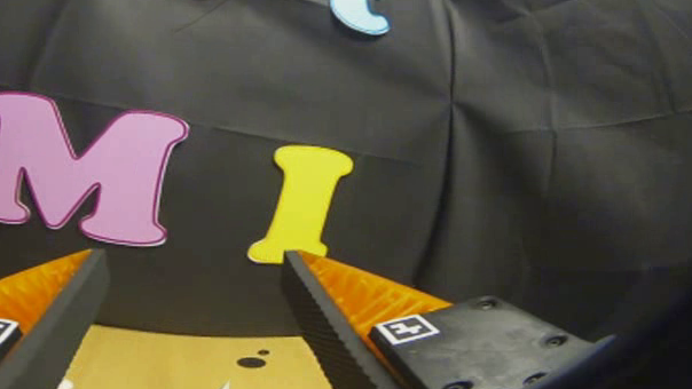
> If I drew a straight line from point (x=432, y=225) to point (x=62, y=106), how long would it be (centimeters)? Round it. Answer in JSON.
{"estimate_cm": 87}
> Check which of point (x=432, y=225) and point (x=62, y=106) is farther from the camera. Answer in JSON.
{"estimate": "point (x=432, y=225)"}
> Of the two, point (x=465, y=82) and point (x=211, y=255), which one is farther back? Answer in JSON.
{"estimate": "point (x=465, y=82)"}
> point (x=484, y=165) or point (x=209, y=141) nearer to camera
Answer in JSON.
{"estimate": "point (x=209, y=141)"}
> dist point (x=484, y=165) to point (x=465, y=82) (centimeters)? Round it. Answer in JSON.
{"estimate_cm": 25}
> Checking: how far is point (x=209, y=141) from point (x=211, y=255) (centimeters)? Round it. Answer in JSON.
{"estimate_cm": 24}
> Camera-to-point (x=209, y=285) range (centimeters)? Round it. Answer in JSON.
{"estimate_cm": 60}
